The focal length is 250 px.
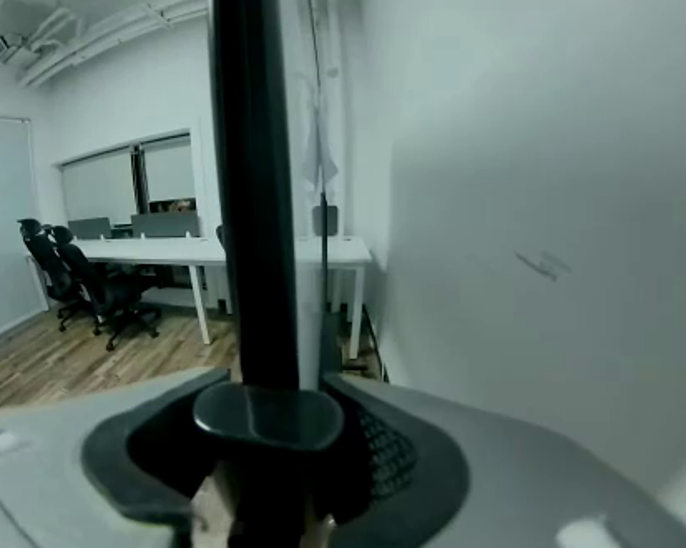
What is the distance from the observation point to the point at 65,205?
1696mm

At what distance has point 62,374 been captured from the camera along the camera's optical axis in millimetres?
1051

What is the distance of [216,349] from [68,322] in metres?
1.672

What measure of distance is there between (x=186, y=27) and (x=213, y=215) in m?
1.823

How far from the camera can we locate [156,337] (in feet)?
5.506

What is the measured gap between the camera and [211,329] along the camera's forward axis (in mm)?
1901

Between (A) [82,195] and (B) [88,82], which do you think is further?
(A) [82,195]

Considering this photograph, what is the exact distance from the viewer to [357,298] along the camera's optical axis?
1.644 m

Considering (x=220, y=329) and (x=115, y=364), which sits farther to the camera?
(x=220, y=329)

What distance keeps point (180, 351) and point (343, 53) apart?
2.701m

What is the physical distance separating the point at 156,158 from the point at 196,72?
0.904 meters

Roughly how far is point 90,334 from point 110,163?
1.746m

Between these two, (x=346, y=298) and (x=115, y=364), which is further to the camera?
(x=346, y=298)

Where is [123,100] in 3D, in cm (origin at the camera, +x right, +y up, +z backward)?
(-200.3, 166.8, -144.9)

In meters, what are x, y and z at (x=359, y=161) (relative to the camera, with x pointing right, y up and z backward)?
(0.162, 0.899, -1.948)

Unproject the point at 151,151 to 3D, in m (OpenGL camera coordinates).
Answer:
(-1.761, 1.159, -1.743)

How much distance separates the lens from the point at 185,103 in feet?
5.290

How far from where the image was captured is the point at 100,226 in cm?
176.2

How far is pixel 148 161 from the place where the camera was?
1.772 m

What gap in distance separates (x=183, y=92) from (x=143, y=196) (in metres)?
1.102

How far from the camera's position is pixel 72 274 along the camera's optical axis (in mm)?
1368
